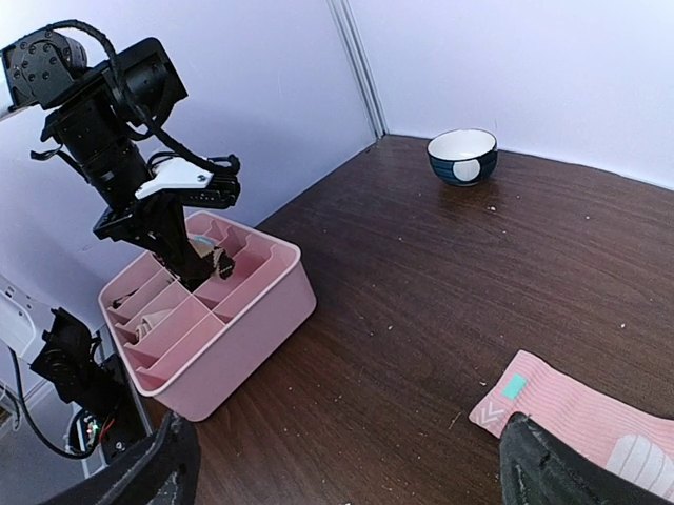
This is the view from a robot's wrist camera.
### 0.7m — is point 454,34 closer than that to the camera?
Yes

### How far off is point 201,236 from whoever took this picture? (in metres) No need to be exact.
Somewhere near 0.51m.

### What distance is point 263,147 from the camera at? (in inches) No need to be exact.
Maybe 27in.

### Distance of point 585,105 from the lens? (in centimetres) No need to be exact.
Depth: 44cm.

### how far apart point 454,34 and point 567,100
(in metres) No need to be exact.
It's about 0.23m.

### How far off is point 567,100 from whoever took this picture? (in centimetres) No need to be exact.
Estimated at 46cm.

